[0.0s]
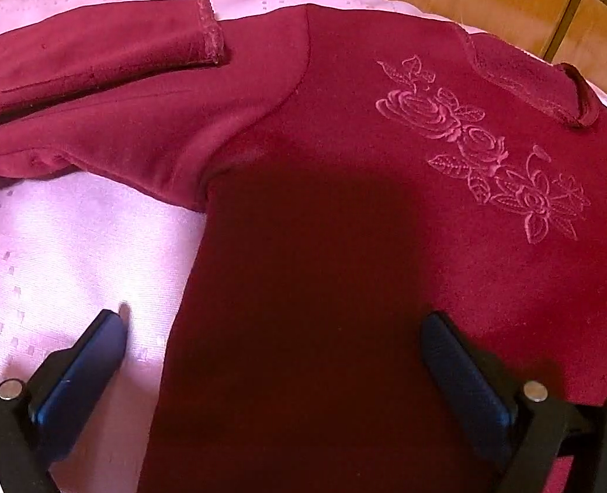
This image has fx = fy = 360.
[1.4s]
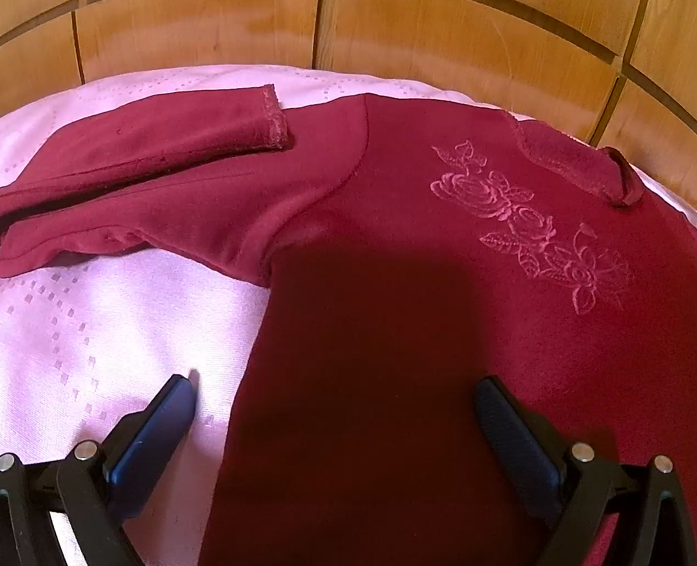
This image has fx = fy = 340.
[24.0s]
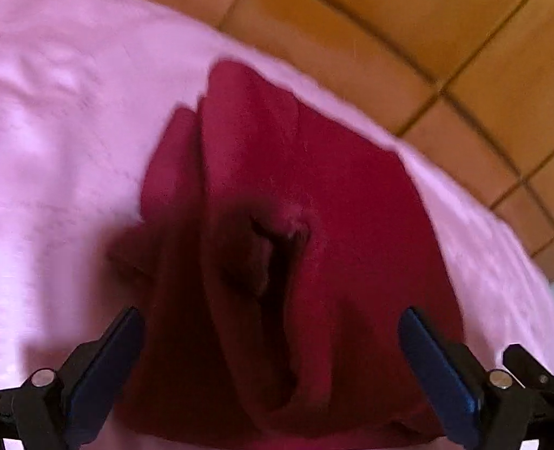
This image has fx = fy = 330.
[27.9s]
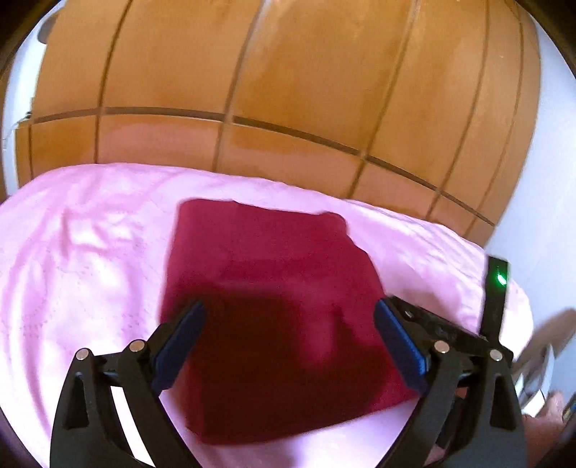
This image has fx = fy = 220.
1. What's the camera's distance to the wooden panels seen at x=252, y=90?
Approx. 43.8 cm.
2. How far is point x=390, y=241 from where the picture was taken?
Approx. 43.4 cm.
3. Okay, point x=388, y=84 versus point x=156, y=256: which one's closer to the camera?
Point x=156, y=256.
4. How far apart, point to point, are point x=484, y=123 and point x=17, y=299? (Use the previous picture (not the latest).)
Approx. 76.9 cm.
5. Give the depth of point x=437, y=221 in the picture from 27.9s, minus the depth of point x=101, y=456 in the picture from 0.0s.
69.4 cm.
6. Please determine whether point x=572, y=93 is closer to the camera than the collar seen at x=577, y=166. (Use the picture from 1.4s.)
No.
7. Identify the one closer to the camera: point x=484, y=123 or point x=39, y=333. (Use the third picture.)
Point x=39, y=333.
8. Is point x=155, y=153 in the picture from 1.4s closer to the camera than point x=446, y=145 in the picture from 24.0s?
Yes.
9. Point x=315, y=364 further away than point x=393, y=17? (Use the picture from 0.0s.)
No.
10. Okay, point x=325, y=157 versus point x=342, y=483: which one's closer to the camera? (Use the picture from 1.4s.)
Point x=342, y=483.
